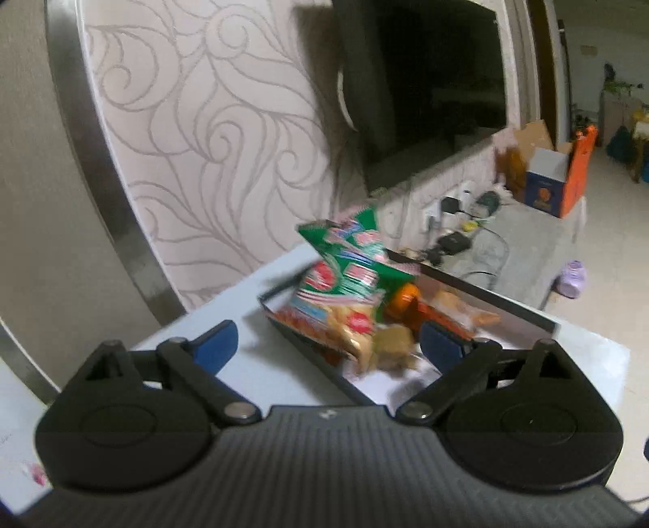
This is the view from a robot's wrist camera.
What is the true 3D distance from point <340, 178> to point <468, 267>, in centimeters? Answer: 54.2 centimeters
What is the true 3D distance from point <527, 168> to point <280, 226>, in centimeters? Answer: 115.2 centimeters
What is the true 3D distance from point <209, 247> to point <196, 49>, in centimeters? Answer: 37.2 centimeters
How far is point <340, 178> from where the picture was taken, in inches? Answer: 27.3 inches
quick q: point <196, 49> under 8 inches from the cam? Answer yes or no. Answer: no
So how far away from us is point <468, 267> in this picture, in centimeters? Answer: 92.8 centimeters
